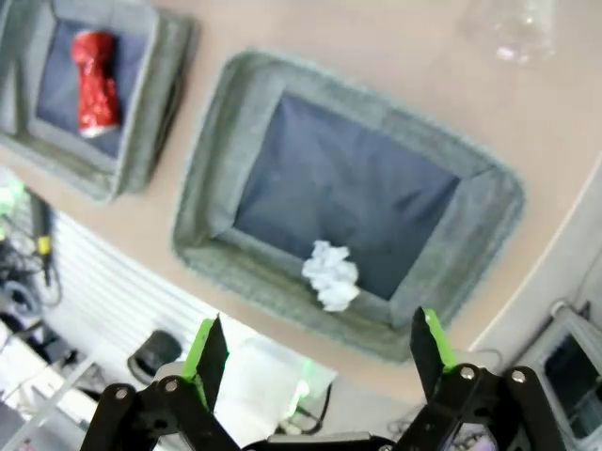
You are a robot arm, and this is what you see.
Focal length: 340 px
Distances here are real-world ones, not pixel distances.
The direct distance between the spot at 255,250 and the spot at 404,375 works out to 0.26 meters.
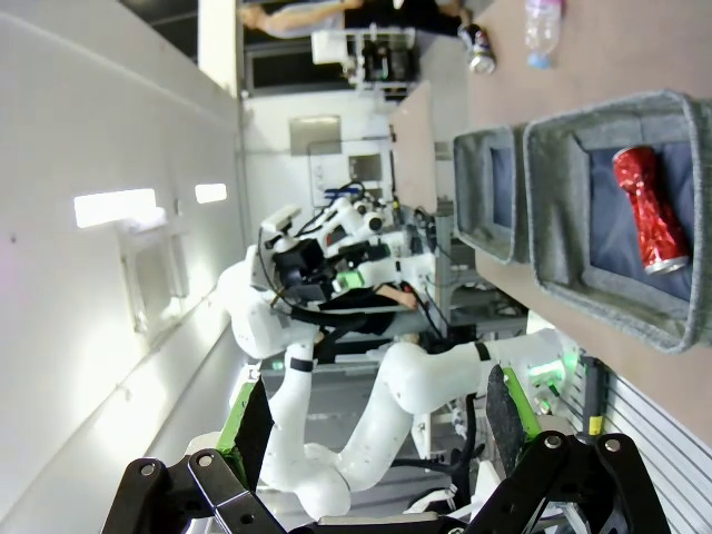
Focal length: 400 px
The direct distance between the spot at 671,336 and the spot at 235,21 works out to 6.99 meters.
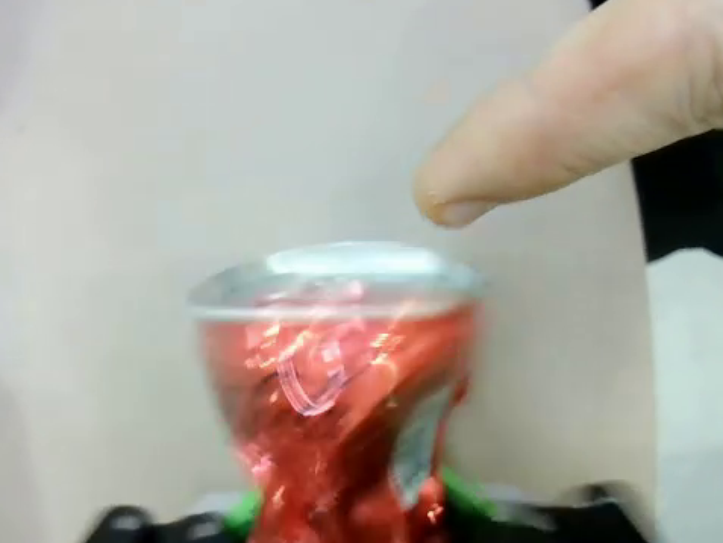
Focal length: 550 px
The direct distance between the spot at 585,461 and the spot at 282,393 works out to 0.10 meters.
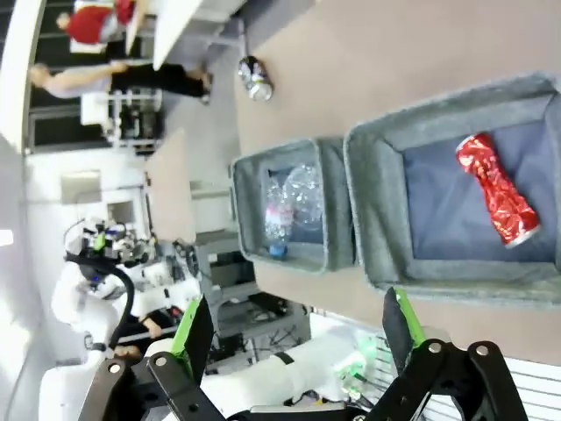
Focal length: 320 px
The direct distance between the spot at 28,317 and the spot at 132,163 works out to 3.53 meters.
